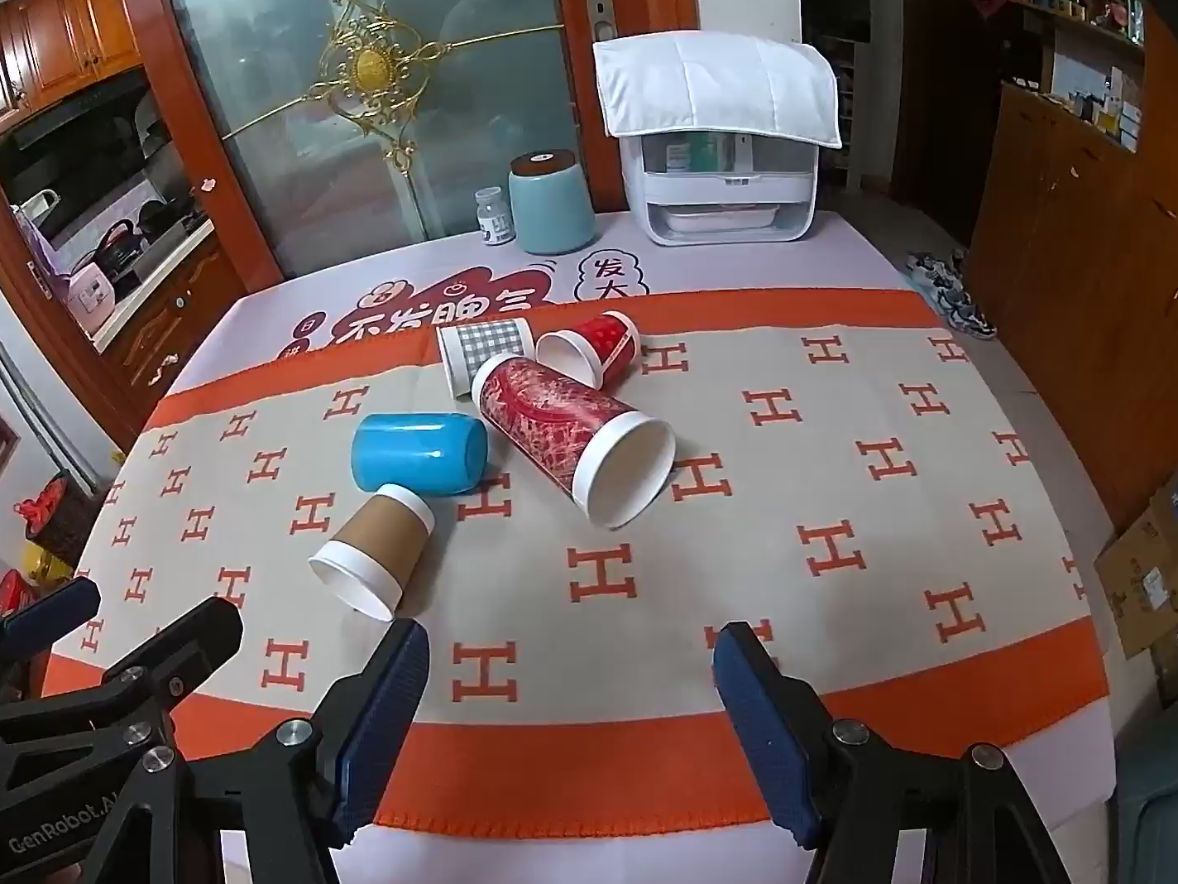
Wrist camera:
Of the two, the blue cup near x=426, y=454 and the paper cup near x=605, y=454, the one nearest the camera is the paper cup.
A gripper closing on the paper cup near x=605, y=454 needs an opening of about 76 mm.
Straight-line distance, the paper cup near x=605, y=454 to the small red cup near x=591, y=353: 149 mm.
